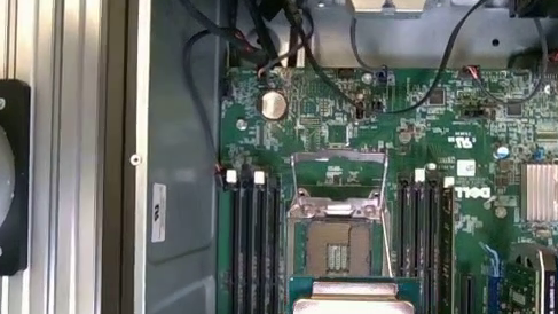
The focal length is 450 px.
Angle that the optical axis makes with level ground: 80°
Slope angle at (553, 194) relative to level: 6°
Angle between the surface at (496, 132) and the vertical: 88°
